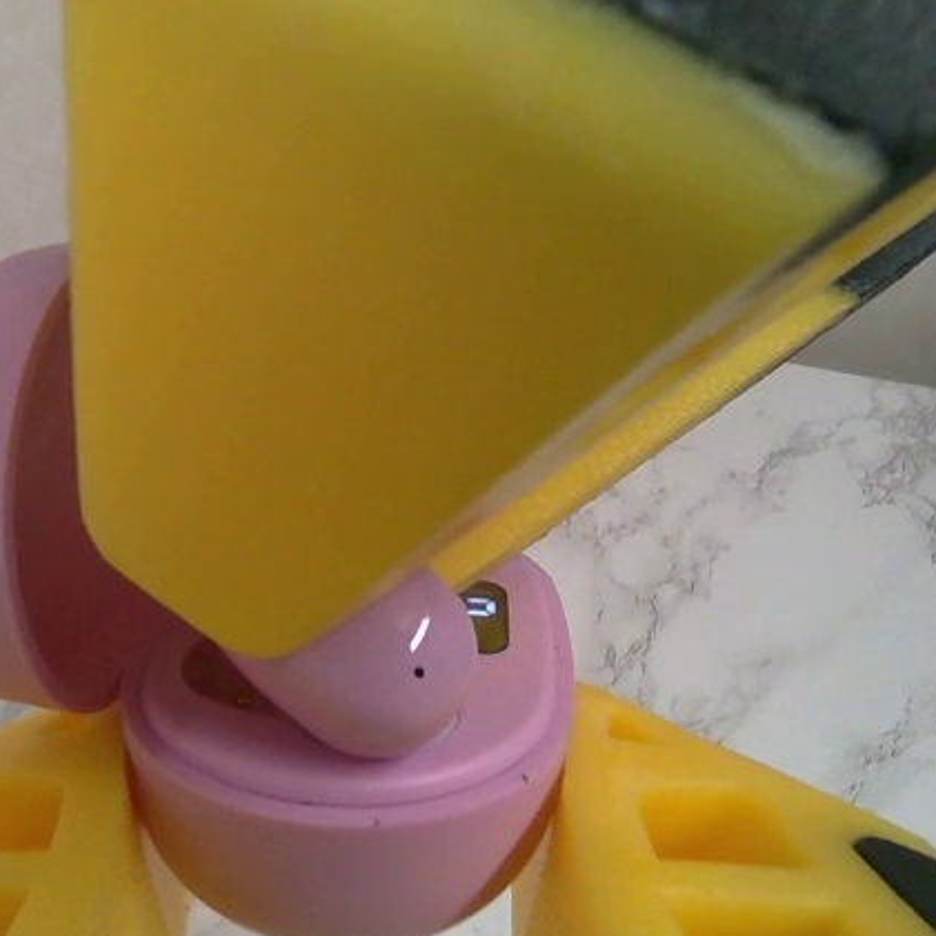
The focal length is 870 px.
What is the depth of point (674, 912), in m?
0.054
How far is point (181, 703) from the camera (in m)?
0.068
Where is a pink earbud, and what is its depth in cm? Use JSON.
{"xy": [379, 663], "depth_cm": 5.7}
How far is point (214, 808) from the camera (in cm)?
6.1
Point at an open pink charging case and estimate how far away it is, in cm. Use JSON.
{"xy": [345, 794], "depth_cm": 5.9}
